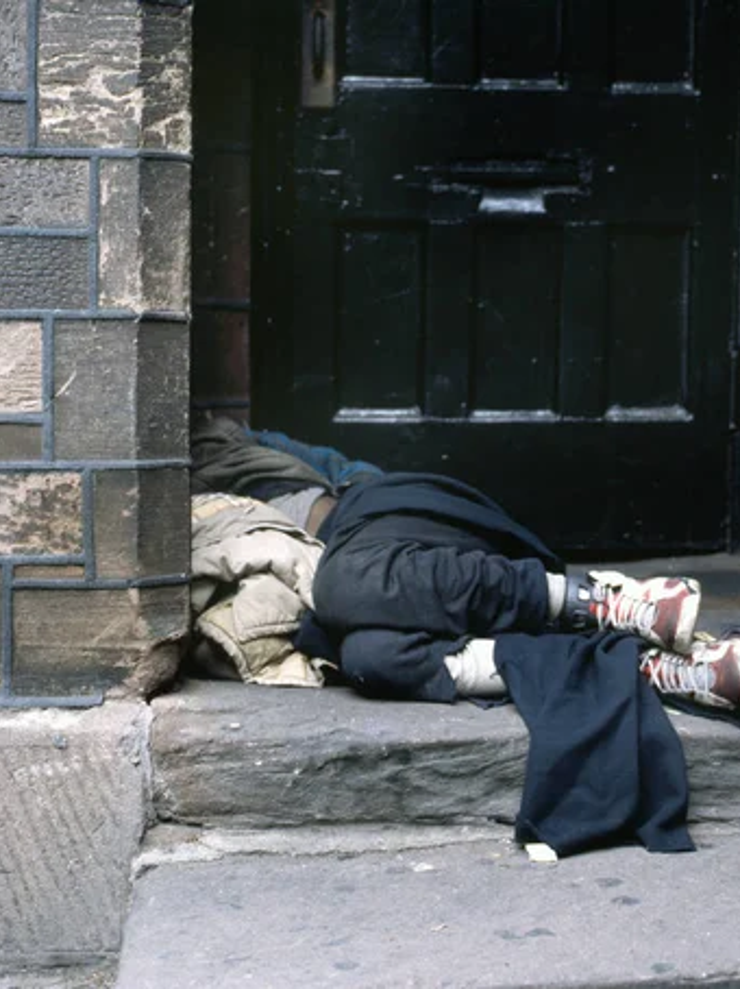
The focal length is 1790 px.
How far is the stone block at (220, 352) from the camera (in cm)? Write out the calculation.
Opposite edges: (220, 311), (220, 403)
Actual span ≈ 23.6 cm
Span in the image = 403 - 311 = 92 px
Distance = focal length * actual span / span in the image = 1790 * 23.6 / 92 = 459.2 cm
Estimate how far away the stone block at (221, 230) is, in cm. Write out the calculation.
Opposite edges: (222, 150), (222, 306)
Actual span ≈ 39.8 cm
Span in the image = 306 - 150 = 156 px
Distance = focal length * actual span / span in the image = 1790 * 39.8 / 156 = 456.7 cm
